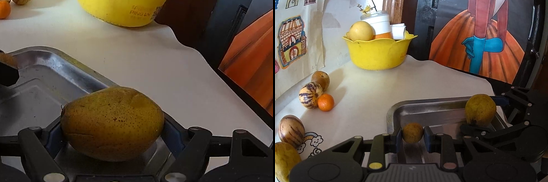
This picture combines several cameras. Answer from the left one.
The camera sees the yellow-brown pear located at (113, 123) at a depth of 4 inches.
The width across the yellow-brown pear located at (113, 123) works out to 2 inches.
